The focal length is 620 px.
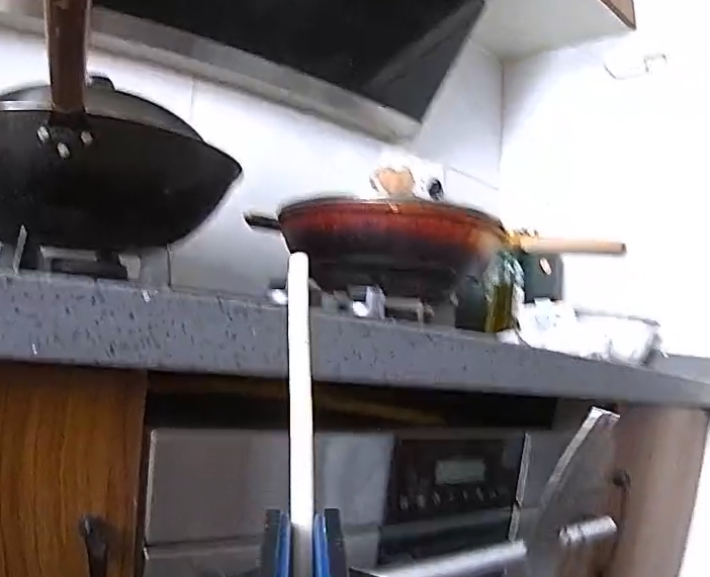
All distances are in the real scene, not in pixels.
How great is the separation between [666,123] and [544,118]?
0.32 m

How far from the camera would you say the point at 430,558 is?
1.691ft

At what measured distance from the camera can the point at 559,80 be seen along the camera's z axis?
4.534ft

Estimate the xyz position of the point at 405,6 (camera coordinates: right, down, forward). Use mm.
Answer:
(98, -515, 1051)

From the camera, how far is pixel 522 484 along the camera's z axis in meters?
0.60

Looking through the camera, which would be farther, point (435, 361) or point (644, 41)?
point (644, 41)

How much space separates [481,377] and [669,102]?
0.97 metres

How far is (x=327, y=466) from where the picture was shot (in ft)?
1.45

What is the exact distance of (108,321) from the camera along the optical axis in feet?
1.02

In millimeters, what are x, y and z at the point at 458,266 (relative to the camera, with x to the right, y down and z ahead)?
(139, -32, 830)

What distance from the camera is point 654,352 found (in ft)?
3.60

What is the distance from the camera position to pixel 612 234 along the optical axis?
1.24 metres

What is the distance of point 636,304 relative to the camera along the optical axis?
46.16 inches

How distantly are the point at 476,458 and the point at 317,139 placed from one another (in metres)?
0.76

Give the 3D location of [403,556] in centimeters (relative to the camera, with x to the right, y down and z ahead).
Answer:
(4.4, 22.5, 49.2)

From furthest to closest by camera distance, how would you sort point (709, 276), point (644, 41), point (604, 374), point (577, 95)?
point (577, 95), point (644, 41), point (709, 276), point (604, 374)

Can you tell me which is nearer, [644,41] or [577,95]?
[644,41]

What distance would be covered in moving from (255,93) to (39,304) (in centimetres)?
85.4

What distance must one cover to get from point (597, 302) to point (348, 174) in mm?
575

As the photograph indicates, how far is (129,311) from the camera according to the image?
320 mm

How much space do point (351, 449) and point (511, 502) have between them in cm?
23.5

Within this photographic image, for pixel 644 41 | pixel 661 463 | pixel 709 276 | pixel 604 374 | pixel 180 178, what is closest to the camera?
pixel 180 178

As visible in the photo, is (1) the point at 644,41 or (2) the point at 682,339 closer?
(2) the point at 682,339
